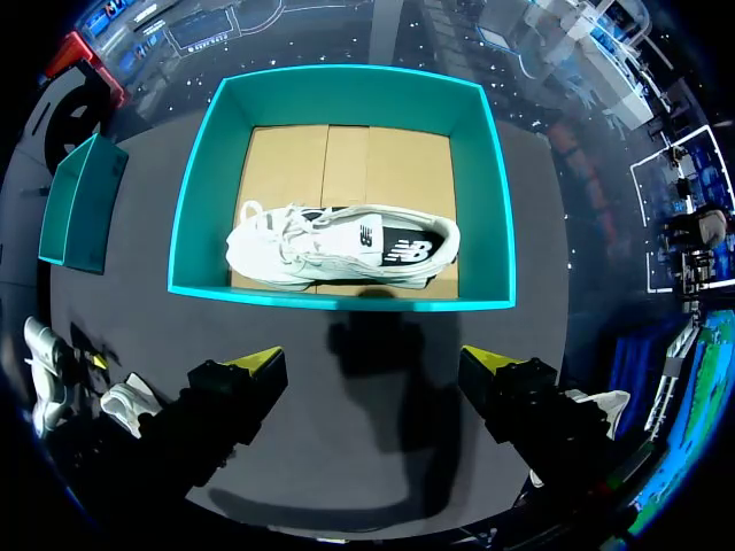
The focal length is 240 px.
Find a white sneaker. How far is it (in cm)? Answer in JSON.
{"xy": [292, 247], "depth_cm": 25.5}
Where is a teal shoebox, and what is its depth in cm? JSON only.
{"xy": [323, 94], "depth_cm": 28.8}
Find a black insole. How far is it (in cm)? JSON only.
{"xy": [404, 246], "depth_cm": 30.6}
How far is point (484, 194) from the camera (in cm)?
27.8
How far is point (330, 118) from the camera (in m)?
0.348
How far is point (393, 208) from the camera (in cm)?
26.3
